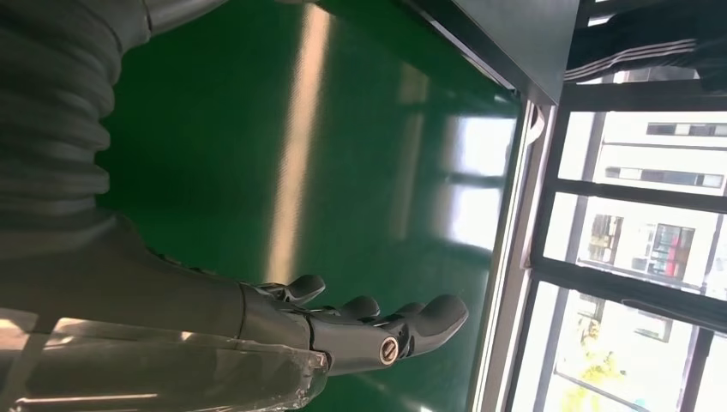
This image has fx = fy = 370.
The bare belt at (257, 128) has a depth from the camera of 29.8 centimeters.
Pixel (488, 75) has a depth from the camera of 52.9 centimeters.
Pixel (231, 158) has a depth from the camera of 28.6 centimeters.
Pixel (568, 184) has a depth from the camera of 220.2 centimeters.
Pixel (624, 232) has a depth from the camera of 204.7 centimeters.
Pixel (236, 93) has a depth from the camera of 28.1 centimeters.
